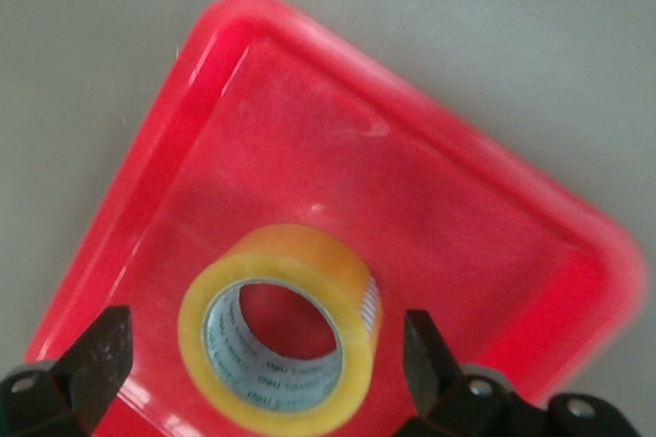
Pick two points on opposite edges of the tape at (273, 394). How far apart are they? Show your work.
Actual size ≈ 11.0 cm
Edge pixels: (179, 311), (375, 346)
Apparent size = √((375 − 179)² + (346 − 311)²) = 199 px
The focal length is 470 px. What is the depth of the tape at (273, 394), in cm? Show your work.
Depth = focal length × actual size ÷ apparent size = 470 × 11.0 ÷ 199 = 26.0 cm
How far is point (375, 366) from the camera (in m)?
0.292
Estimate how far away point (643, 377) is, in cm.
25.0
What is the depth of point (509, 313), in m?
0.261
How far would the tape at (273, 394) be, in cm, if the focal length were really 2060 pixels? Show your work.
Depth = focal length × actual size ÷ apparent size = 2060 × 11.0 ÷ 199 = 113.9 cm
